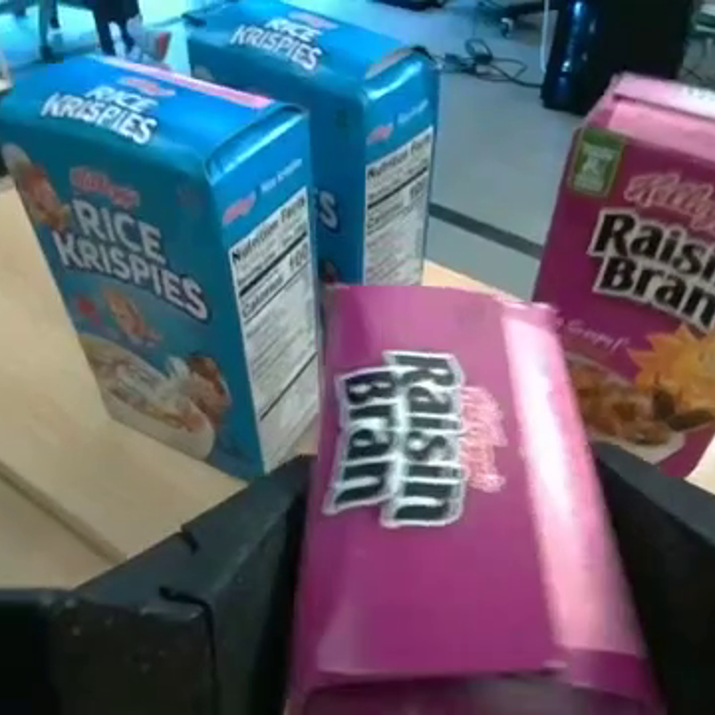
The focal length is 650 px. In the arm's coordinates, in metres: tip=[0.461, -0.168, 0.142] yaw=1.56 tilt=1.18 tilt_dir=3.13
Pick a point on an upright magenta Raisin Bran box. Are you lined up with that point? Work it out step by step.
Upright magenta Raisin Bran box: at (700, 269)
Where the gripper would land if lowered straight down: (453, 468)
Offset right in the picture ≈ 0.071 m
Offset up in the picture ≈ 0.074 m
Picture right, in the arm's axes = (cos(yaw), sin(yaw)) = (cos(1.56), sin(1.56)) = (0.011, 1.000)
Picture up, in the arm's axes = (-sin(yaw), cos(yaw)) = (-1.000, 0.011)
Move = offset right × picture right + offset up × picture up = 0.071 × (0.011, 1.000) + 0.074 × (-1.000, 0.011) = (-0.073, 0.072) m
New position = tip + move = (0.461, -0.168) + (-0.073, 0.072) = (0.388, -0.096) m
Distance to move = √((-0.073)² + 0.072²) = 0.103 m
Lined up (within 0.02 m)? 0.103 ≥ 0.02, so no
